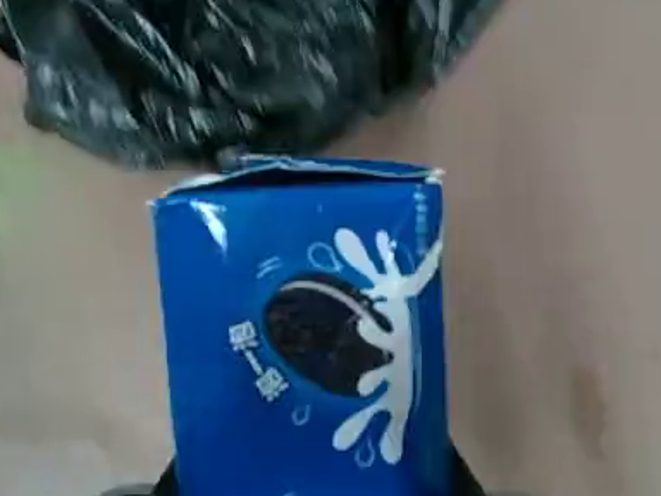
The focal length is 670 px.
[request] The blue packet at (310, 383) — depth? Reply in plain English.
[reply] The blue packet at (310, 383) has a depth from the camera of 104 mm.
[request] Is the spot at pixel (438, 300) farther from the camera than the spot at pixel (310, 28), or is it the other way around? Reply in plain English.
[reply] Between the spot at pixel (438, 300) and the spot at pixel (310, 28), the object deeper in the scene is the spot at pixel (310, 28).
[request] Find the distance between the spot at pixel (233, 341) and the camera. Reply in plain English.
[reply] The spot at pixel (233, 341) is at a depth of 106 mm.
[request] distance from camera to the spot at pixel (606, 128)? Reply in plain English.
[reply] From the lens, the spot at pixel (606, 128) is about 386 mm away.
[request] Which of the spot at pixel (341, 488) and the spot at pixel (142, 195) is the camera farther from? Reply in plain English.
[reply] Checking the spot at pixel (341, 488) against the spot at pixel (142, 195), the farther from the camera turns out to be the spot at pixel (142, 195).
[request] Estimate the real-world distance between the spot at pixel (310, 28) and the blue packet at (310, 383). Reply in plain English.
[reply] The real-world distance between the spot at pixel (310, 28) and the blue packet at (310, 383) is approximately 361 mm.
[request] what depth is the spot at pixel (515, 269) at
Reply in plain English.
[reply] The distance between the lens and the spot at pixel (515, 269) is 443 mm.
